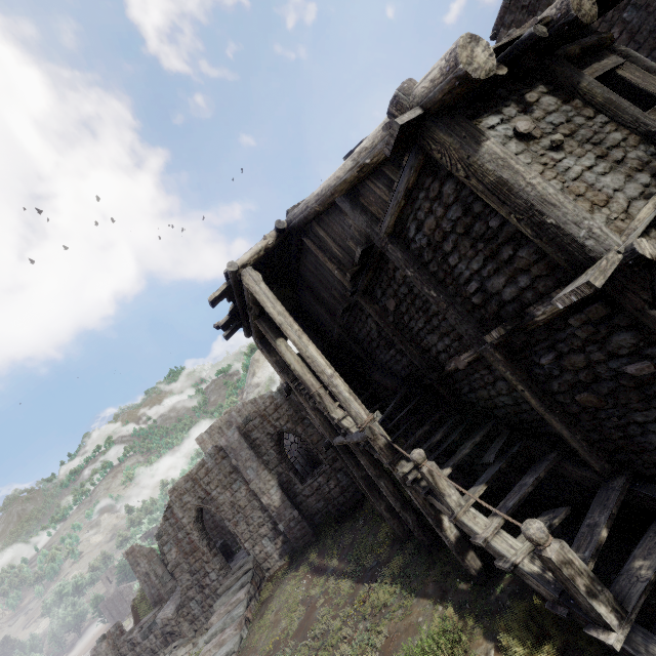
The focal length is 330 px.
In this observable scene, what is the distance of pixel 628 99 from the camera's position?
5.74m

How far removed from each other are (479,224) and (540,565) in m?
4.98

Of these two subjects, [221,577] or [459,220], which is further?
[221,577]

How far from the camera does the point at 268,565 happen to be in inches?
711

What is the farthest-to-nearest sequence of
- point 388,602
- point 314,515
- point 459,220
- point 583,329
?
point 314,515 → point 388,602 → point 459,220 → point 583,329

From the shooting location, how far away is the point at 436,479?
5941 millimetres

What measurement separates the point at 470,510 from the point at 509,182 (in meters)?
5.32

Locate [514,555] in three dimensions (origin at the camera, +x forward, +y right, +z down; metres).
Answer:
(4.95, 2.81, 3.43)

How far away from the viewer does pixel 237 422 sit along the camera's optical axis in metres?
39.9

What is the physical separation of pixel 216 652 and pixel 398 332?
16.7 m

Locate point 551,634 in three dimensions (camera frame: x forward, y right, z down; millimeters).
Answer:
(4727, 3227, 4424)

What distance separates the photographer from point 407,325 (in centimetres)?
789

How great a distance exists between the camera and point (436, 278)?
6.09 m

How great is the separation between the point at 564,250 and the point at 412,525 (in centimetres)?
835

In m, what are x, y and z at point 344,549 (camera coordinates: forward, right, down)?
(14.47, 0.75, 9.79)

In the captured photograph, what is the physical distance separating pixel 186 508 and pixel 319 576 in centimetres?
944

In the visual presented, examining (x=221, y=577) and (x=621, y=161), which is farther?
(x=221, y=577)

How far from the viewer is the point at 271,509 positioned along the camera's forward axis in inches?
708

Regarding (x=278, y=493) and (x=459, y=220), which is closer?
(x=459, y=220)

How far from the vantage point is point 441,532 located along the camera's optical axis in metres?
7.05

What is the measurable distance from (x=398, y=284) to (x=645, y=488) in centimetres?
519

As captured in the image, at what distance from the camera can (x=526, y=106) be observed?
480cm

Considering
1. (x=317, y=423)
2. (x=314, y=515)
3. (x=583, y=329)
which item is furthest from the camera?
(x=314, y=515)
